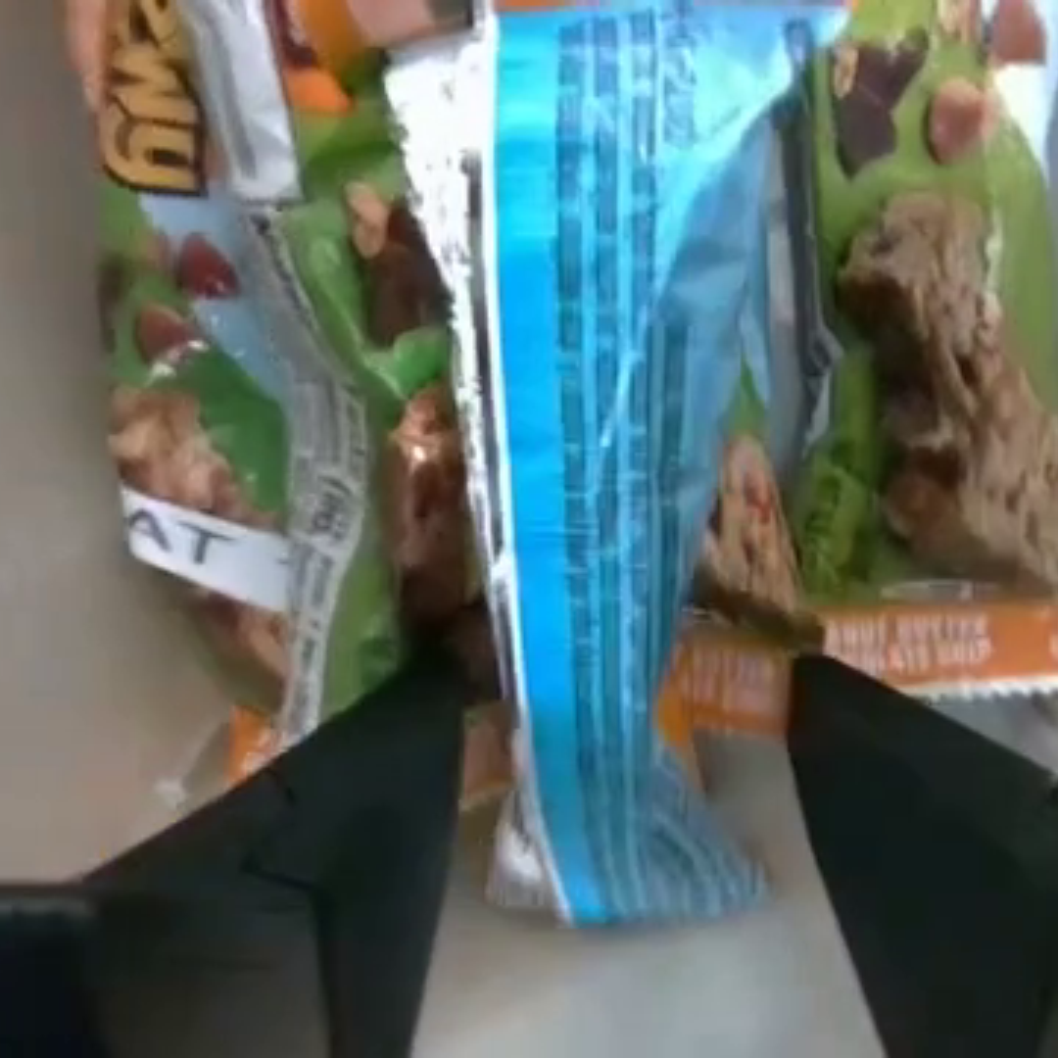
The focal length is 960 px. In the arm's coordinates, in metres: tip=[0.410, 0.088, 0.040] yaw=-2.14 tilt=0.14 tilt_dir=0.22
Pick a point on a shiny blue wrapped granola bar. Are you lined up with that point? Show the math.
Shiny blue wrapped granola bar: at (606, 442)
Where the gripper would land: (648, 703)
Gap right in the picture: about -0.004 m
Gap up in the picture: about 0.032 m
Picture right, in the arm's axes = (cos(yaw), sin(yaw)) = (cos(-2.14), sin(-2.14)) = (-0.539, -0.842)
Picture up, in the arm's axes = (-sin(yaw), cos(yaw)) = (0.842, -0.539)
Move = gap right * picture right + gap up * picture up = -0.004 * (-0.539, -0.842) + 0.032 * (0.842, -0.539) = (0.029, -0.014) m
Goal = tip + move = (0.410, 0.088) + (0.029, -0.014) = (0.439, 0.074) m
Distance to move = sqrt(0.029^2 + (-0.014)^2) = 0.032 m
Lined up (within 0.02 m)? 0.032 >= 0.02, so no
